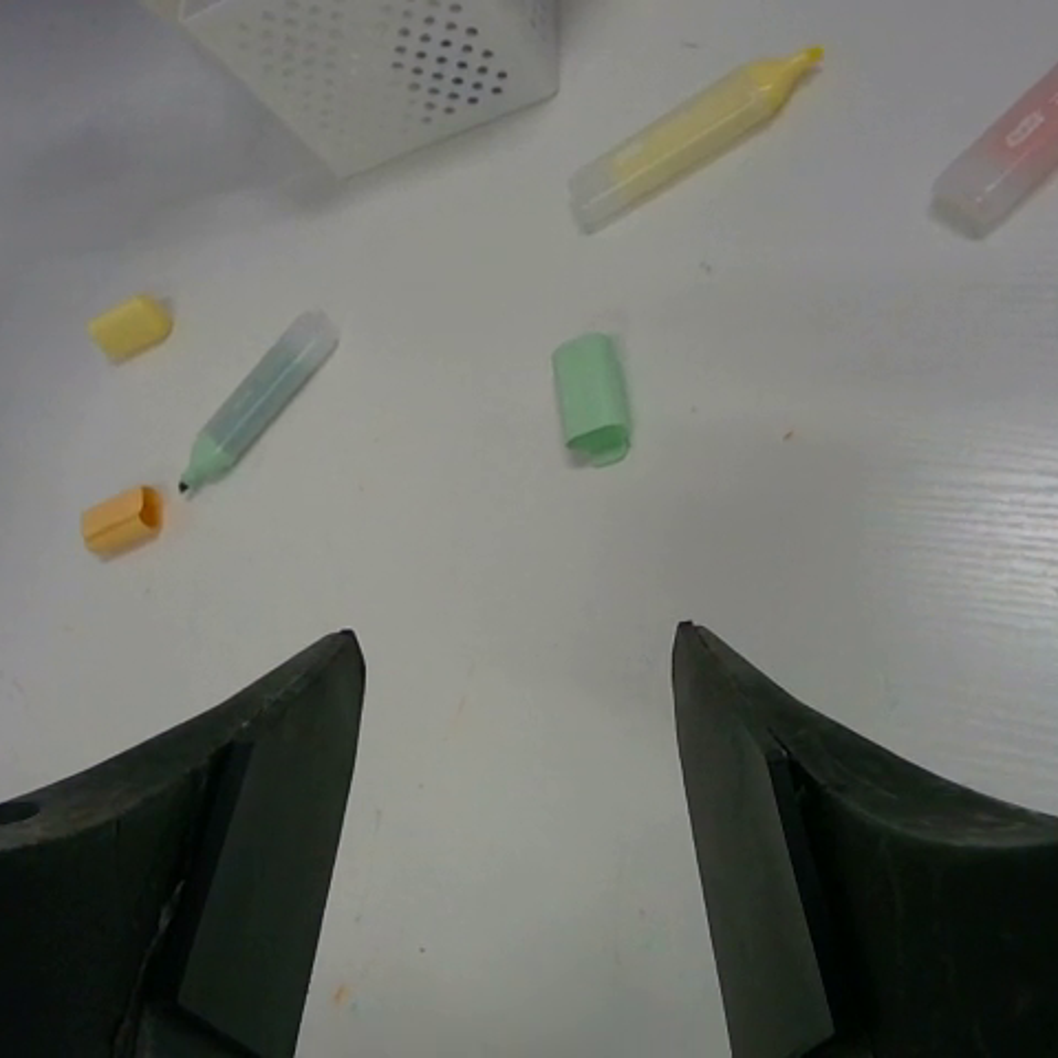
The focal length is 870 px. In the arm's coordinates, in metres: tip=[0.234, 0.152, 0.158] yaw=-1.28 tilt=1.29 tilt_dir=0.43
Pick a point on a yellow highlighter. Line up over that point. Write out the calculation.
Yellow highlighter: pixel (746, 100)
Going straight down, the gripper lands at: (739, 747)
Error right in the picture ≈ 0.031 m
Error up in the picture ≈ 0.227 m
Picture right, in the arm's axes = (cos(yaw), sin(yaw)) = (cos(-1.28), sin(-1.28)) = (0.287, -0.958)
Picture up, in the arm's axes = (-sin(yaw), cos(yaw)) = (0.958, 0.287)
Move = error right × picture right + error up × picture up = 0.031 × (0.287, -0.958) + 0.227 × (0.958, 0.287) = (0.226, 0.035) m
Goal = tip + move = (0.234, 0.152) + (0.226, 0.035) = (0.460, 0.187) m
Distance to move = √(0.226² + 0.035²) = 0.229 m
Already lined up (within 0.02 m)? 0.229 ≥ 0.02, so no
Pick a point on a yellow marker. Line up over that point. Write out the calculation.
Yellow marker: pixel (137, 325)
Going straight down, the gripper lands at: (739, 747)
Error right in the picture ≈ -0.280 m
Error up in the picture ≈ 0.228 m
Picture right, in the arm's axes = (cos(yaw), sin(yaw)) = (cos(-1.28), sin(-1.28)) = (0.287, -0.958)
Picture up, in the arm's axes = (-sin(yaw), cos(yaw)) = (0.958, 0.287)
Move = error right × picture right + error up × picture up = -0.280 × (0.287, -0.958) + 0.228 × (0.958, 0.287) = (0.138, 0.334) m
Goal = tip + move = (0.234, 0.152) + (0.138, 0.334) = (0.372, 0.486) m
Distance to move = √(0.138² + 0.334²) = 0.361 m
Already lined up (within 0.02 m)? 0.361 ≥ 0.02, so no
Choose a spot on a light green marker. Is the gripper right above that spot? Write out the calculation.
Light green marker: pixel (305, 347)
Going straight down, the gripper lands at: (739, 747)
Error right in the picture ≈ -0.172 m
Error up in the picture ≈ 0.184 m
Picture right, in the arm's axes = (cos(yaw), sin(yaw)) = (cos(-1.28), sin(-1.28)) = (0.287, -0.958)
Picture up, in the arm's axes = (-sin(yaw), cos(yaw)) = (0.958, 0.287)
Move = error right × picture right + error up × picture up = -0.172 × (0.287, -0.958) + 0.184 × (0.958, 0.287) = (0.127, 0.218) m
Goal = tip + move = (0.234, 0.152) + (0.127, 0.218) = (0.361, 0.370) m
Distance to move = √(0.127² + 0.218²) = 0.252 m
Lined up (within 0.02 m)? 0.252 ≥ 0.02, so no
